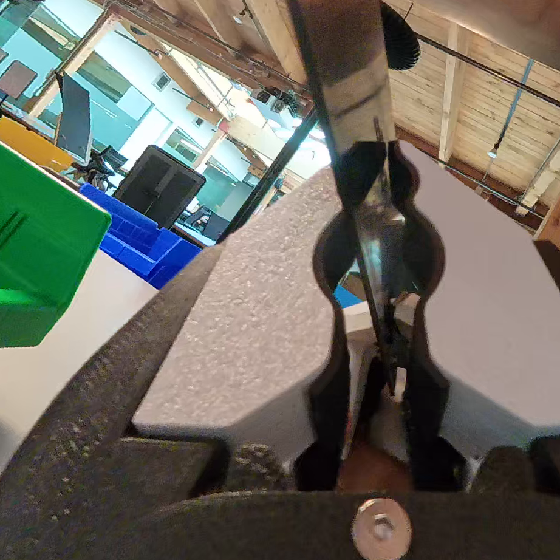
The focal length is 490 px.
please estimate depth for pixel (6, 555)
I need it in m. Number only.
0.066
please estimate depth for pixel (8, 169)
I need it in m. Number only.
0.320
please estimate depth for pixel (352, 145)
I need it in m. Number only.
0.110
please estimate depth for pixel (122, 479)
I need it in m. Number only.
0.069
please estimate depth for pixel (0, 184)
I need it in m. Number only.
0.319
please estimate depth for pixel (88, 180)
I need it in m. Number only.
2.834
